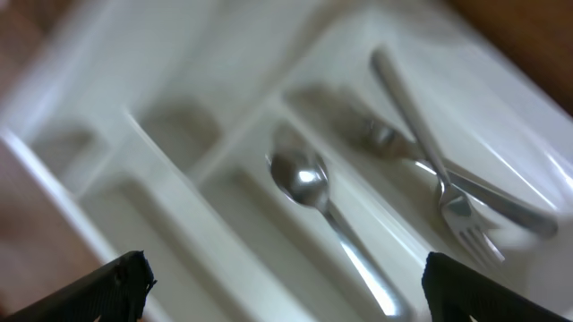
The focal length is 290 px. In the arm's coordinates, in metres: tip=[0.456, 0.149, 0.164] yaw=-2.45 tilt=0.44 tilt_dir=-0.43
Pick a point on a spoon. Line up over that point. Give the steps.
Spoon: pixel (299, 174)
Going straight down, the gripper lands at: (320, 196)
Gap right in the picture ≈ -0.017 m
Gap up in the picture ≈ 0.018 m
Picture right, in the arm's axes = (cos(yaw), sin(yaw)) = (cos(-2.45), sin(-2.45)) = (-0.770, -0.638)
Picture up, in the arm's axes = (-sin(yaw), cos(yaw)) = (0.638, -0.770)
Move = gap right · picture right + gap up · picture up = -0.017 · (-0.770, -0.638) + 0.018 · (0.638, -0.770) = (0.025, -0.003) m
Target = tip + move = (0.456, 0.149) + (0.025, -0.003) = (0.481, 0.146) m
Distance to move = √(0.025² + (-0.003)²) = 0.025 m
Lined up before moving (within 0.02 m)? 0.025 ≥ 0.02, so no
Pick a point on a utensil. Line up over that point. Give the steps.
Utensil: pixel (460, 215)
Going straight down, the gripper lands at: (320, 196)
Gap right in the picture ≈ 0.108 m
Gap up in the picture ≈ -0.012 m
Picture right, in the arm's axes = (cos(yaw), sin(yaw)) = (cos(-2.45), sin(-2.45)) = (-0.770, -0.638)
Picture up, in the arm's axes = (-sin(yaw), cos(yaw)) = (0.638, -0.770)
Move = gap right · picture right + gap up · picture up = 0.108 · (-0.770, -0.638) + (-0.012) · (0.638, -0.770) = (-0.091, -0.060) m
Target = tip + move = (0.456, 0.149) + (-0.091, -0.060) = (0.365, 0.089) m
Distance to move = √((-0.091)² + (-0.060)²) = 0.109 m
Lined up before moving (within 0.02 m)? 0.109 ≥ 0.02, so no
